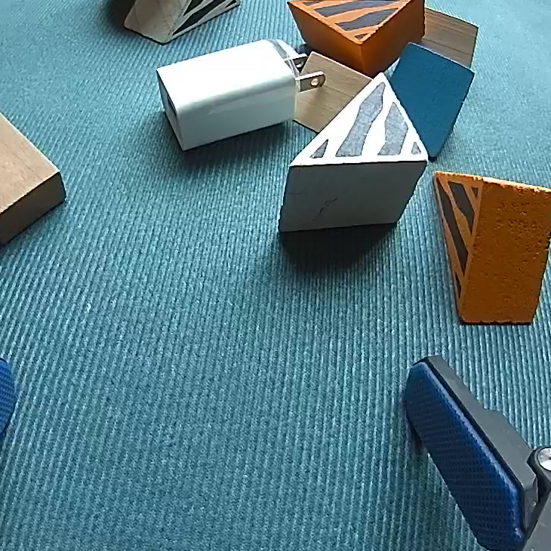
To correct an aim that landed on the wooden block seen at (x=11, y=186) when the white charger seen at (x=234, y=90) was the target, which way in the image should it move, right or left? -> right
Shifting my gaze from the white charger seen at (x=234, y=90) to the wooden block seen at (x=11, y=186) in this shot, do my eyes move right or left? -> left
